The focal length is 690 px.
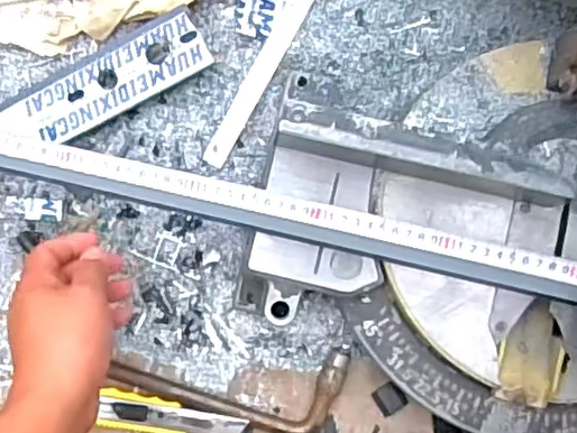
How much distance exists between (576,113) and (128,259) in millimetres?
397

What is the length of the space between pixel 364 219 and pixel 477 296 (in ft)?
0.374

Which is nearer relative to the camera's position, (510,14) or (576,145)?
(576,145)

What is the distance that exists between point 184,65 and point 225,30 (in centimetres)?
6.0

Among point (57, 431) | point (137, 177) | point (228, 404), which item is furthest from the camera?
point (228, 404)

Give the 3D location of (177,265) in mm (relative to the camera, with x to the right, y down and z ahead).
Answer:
(-102, 45, 631)

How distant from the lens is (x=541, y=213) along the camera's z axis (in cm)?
56.7

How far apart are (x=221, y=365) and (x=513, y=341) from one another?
252mm

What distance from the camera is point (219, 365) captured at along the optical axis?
629 millimetres

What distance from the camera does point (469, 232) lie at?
560 mm

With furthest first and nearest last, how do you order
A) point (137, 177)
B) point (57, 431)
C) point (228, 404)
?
point (228, 404) > point (137, 177) > point (57, 431)

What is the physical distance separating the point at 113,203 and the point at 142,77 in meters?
0.120

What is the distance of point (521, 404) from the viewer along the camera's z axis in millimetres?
575

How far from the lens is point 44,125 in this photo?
0.630 meters

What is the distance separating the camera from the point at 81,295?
0.466m

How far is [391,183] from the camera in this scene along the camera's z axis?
22.30 inches

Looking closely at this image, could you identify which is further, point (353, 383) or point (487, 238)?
point (353, 383)

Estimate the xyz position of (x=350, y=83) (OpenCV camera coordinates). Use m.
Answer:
(0.057, -0.122, 0.636)

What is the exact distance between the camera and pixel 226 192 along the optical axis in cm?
53.4

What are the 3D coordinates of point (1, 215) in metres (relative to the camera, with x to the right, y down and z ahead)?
(-0.270, 0.000, 0.632)

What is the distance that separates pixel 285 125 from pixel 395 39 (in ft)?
0.631

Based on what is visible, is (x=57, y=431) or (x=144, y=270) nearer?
(x=57, y=431)

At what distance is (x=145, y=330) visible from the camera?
0.625m
